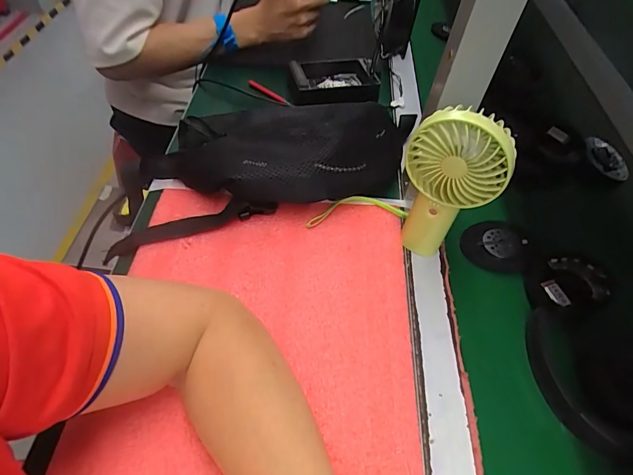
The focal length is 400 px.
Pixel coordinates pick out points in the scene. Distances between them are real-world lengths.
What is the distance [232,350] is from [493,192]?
247mm

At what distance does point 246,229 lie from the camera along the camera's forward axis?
0.438 m

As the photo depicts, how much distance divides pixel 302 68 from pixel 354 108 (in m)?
0.214

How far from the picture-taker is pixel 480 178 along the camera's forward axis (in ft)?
1.113

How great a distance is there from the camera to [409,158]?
14.27 inches

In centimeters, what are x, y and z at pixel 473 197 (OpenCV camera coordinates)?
(13.8, -3.5, 35.6)

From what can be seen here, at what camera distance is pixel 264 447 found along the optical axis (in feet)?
0.832

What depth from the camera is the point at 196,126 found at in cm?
48.3

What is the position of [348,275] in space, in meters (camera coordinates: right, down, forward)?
(0.033, 0.038, 0.408)

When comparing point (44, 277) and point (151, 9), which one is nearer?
point (44, 277)

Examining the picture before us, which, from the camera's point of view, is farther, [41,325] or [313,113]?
[313,113]

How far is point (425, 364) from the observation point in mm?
370

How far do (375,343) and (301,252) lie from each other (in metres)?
0.119

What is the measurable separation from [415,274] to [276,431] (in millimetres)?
236

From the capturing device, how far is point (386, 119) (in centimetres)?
49.2

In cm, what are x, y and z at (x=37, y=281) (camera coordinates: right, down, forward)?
(-15.3, 2.4, 22.1)

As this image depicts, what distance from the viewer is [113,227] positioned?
651 mm

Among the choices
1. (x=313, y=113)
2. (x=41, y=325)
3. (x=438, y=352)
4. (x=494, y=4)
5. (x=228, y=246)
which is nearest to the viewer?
(x=41, y=325)

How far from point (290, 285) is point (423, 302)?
5.30 inches

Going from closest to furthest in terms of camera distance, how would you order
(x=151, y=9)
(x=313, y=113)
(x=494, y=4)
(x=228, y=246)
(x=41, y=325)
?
(x=41, y=325) → (x=494, y=4) → (x=228, y=246) → (x=313, y=113) → (x=151, y=9)

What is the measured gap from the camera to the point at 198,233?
42.9 centimetres

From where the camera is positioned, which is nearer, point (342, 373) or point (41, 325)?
point (41, 325)

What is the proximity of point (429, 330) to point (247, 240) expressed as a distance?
8.04 inches
